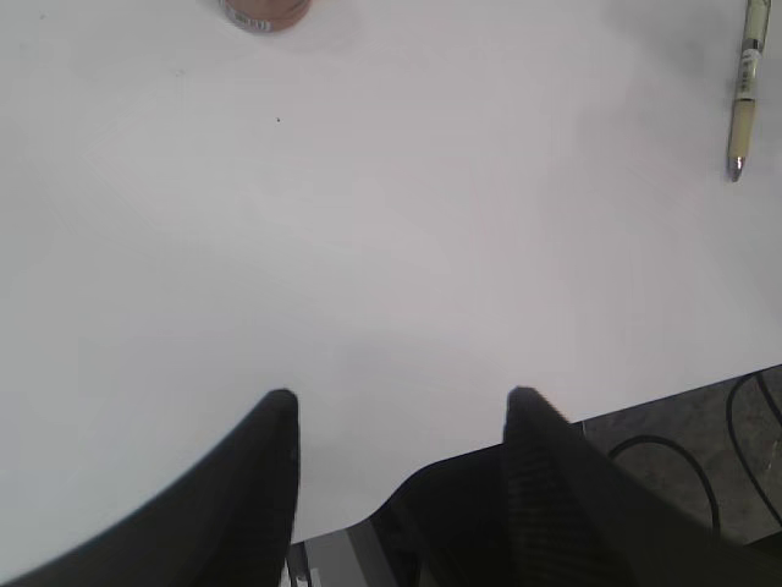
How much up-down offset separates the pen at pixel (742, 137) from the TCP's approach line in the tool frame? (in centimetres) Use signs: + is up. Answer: 1.1
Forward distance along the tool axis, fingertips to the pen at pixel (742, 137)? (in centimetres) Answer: 31.5
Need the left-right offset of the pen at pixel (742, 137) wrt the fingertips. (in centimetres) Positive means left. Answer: -23.1
